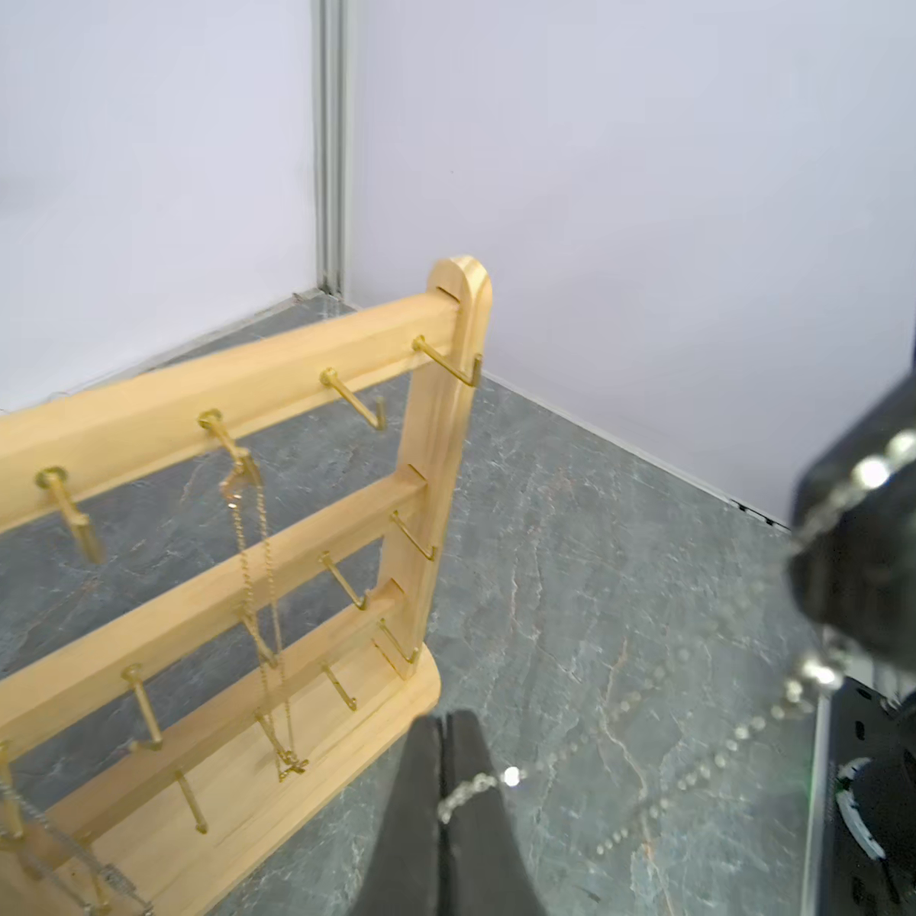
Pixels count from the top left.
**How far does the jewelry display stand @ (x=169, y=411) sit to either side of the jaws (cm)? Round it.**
left by 8

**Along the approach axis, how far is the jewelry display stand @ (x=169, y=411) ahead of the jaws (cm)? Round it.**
7

